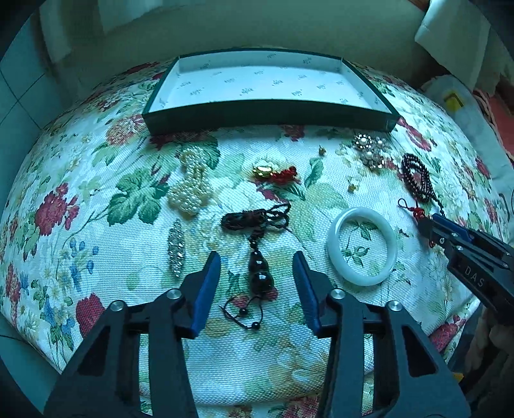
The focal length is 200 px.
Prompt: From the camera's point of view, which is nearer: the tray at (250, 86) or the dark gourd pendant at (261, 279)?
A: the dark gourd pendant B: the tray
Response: A: the dark gourd pendant

